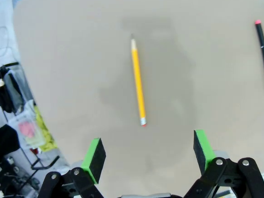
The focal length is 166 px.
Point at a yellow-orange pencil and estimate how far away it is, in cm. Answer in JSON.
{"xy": [137, 84], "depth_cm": 27.5}
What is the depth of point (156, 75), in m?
0.276
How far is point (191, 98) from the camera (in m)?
0.282
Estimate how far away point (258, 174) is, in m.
0.075
